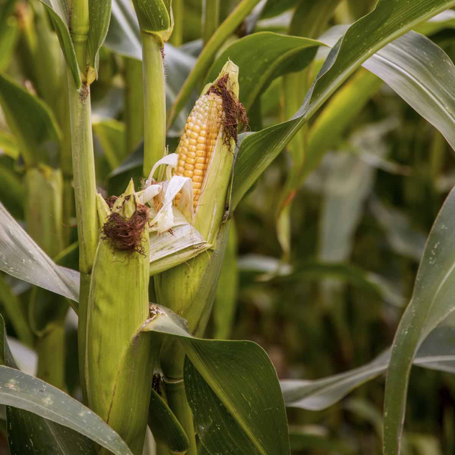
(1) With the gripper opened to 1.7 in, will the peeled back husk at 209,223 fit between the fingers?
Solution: no
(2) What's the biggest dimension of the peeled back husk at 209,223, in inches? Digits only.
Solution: 10.6
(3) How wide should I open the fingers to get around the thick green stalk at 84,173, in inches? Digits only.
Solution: 0.7
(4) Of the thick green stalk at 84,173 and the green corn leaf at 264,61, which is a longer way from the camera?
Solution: green corn leaf
